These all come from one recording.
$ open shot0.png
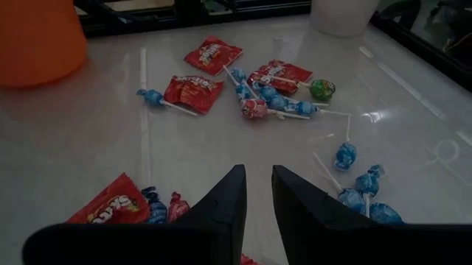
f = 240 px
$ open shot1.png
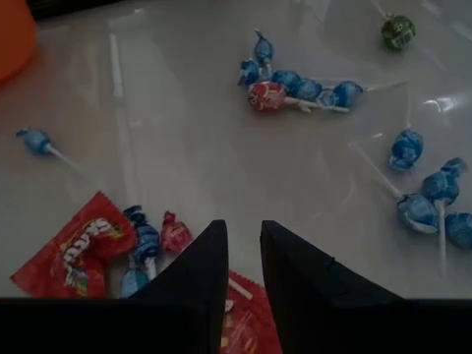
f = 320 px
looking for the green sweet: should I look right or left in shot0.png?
right
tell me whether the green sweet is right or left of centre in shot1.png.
right
